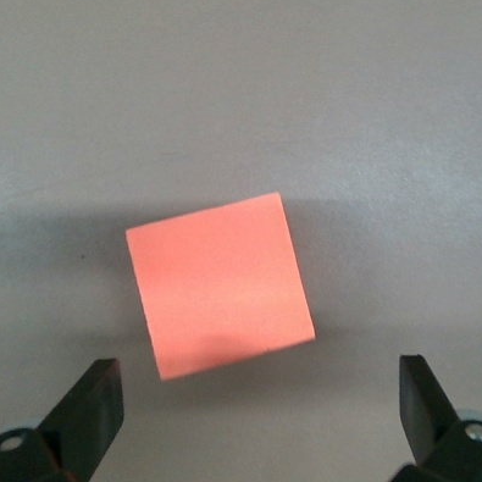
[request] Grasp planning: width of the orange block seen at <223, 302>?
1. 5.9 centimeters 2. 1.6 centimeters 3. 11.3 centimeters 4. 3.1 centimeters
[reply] 1
